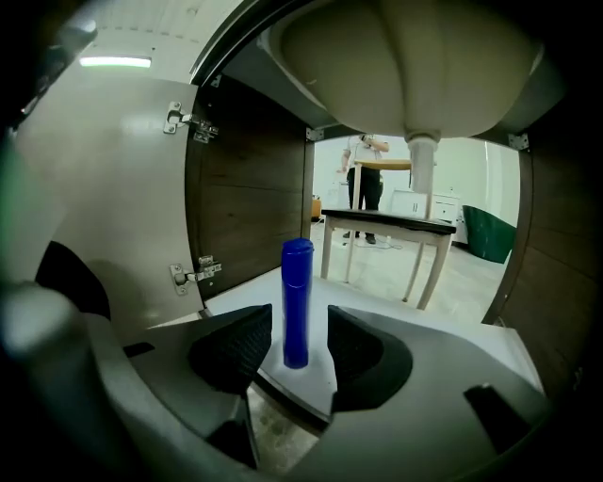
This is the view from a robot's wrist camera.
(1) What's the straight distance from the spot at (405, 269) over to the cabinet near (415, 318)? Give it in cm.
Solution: Close to 93.2 centimeters.
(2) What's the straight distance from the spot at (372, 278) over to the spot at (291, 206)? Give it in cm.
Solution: Close to 72.8 centimeters.
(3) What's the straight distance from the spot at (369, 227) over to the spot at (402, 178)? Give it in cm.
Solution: Close to 250.4 centimeters.
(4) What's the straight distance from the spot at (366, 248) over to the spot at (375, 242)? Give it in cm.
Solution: Close to 30.1 centimeters.
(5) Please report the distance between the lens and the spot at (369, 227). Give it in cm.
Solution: The spot at (369, 227) sits about 36.5 centimeters away.
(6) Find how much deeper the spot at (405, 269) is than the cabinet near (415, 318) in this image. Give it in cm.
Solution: I'd say 72.6 centimeters.
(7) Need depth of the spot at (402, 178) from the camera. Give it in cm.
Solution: The spot at (402, 178) sits about 203.2 centimeters away.
